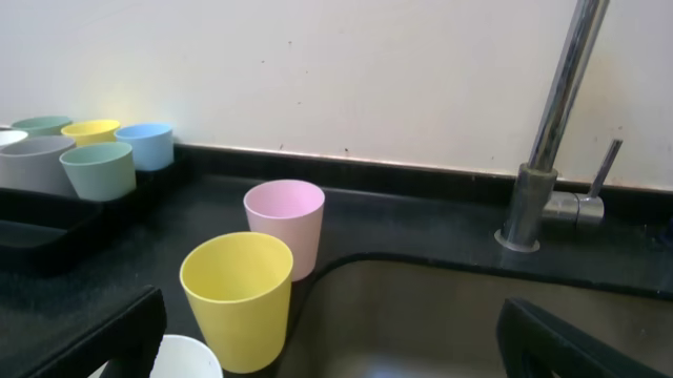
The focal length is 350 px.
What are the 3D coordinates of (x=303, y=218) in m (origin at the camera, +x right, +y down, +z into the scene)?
(-0.027, 0.023, 0.298)

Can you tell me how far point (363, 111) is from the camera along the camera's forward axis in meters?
0.466

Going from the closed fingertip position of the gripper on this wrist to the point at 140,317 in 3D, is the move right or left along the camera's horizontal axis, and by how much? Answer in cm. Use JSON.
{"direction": "left", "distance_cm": 4.8}

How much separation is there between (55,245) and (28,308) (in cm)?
5.8

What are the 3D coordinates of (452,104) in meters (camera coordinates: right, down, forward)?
(0.151, -0.113, 0.439)

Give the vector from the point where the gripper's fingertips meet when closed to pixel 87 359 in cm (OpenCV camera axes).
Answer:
(-4.9, 0.2, -3.2)

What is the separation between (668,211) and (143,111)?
2.433 ft

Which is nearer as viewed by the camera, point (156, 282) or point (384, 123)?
point (156, 282)

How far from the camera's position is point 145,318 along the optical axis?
87 mm

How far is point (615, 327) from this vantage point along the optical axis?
1.151 feet

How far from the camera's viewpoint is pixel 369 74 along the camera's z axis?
1.455 feet

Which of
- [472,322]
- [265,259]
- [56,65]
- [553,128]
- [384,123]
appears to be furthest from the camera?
[56,65]

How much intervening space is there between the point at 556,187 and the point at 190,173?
52.1cm

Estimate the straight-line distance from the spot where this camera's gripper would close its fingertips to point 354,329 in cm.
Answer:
29.9

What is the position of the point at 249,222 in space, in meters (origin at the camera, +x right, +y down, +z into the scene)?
(-0.077, 0.027, 0.310)

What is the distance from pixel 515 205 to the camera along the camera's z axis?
1.218 feet

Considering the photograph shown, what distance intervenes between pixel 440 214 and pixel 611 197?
221mm

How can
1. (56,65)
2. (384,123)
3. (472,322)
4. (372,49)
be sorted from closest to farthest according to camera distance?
(472,322) → (372,49) → (384,123) → (56,65)

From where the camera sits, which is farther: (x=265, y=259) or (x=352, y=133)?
(x=352, y=133)

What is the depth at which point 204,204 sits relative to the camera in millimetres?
471

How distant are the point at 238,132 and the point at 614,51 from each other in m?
0.484

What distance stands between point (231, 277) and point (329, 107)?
28.4cm

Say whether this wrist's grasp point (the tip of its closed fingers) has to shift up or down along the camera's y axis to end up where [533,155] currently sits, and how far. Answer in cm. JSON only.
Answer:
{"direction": "up", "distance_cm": 6.8}

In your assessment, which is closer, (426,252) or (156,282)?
(156,282)

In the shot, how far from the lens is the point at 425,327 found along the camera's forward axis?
1.269 ft

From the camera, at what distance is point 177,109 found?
1.713 feet

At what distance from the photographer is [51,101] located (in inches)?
22.29
